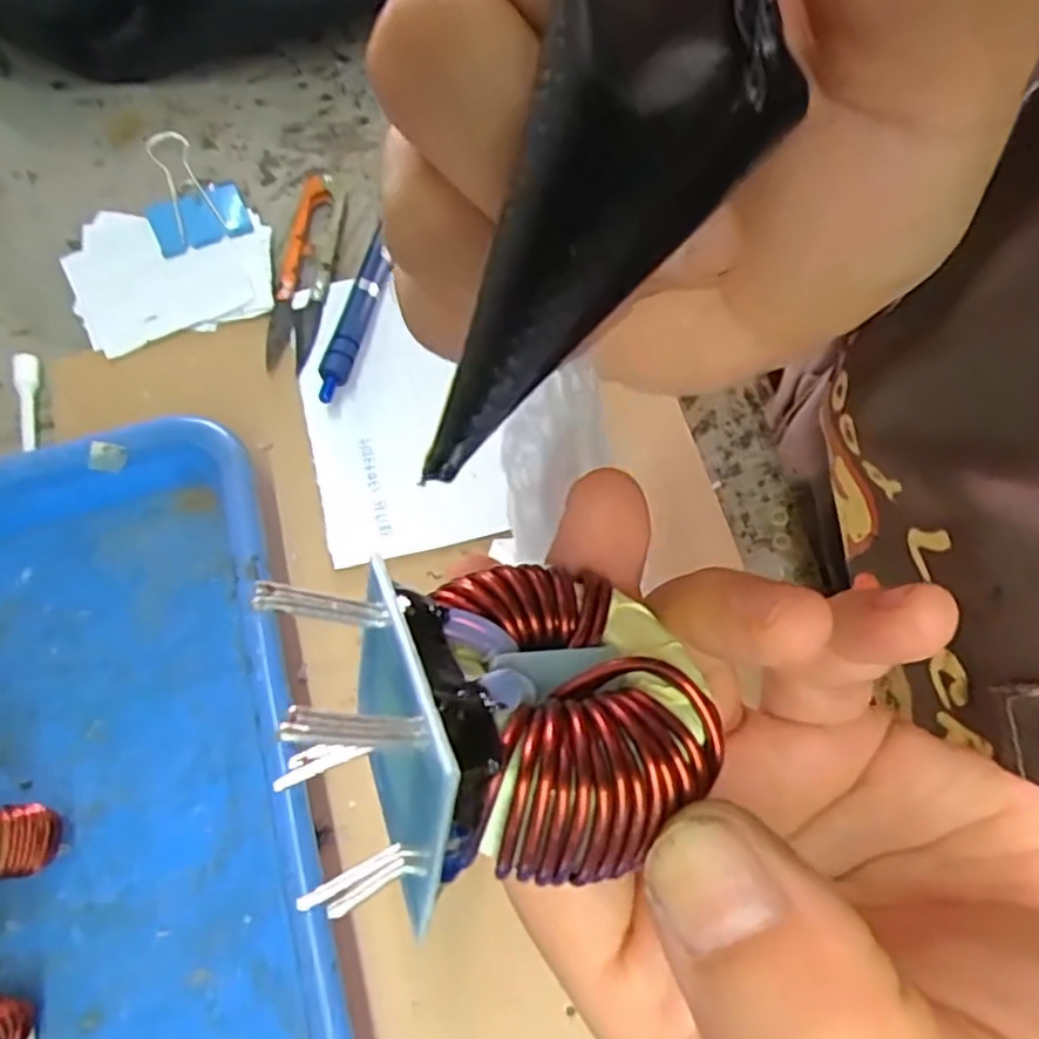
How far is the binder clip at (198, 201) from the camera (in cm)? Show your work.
Endpoints: (170, 130), (170, 259)
True size ≈ 5.6 cm
Size in pixels = 259 − 130 = 129 px
Focal length ≈ 780 px
Depth = focal length × true size / size in pixels = 780 × 5.6 / 129 = 33.9 cm
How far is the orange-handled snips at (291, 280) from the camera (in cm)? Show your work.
Endpoints: (329, 176), (270, 373)
True size ≈ 9.0 cm
Size in pixels = √((329 − 270)² + (373 − 176)²) = 206 px
Depth = focal length × true size / size in pixels = 780 × 9.0 / 206 = 34.1 cm
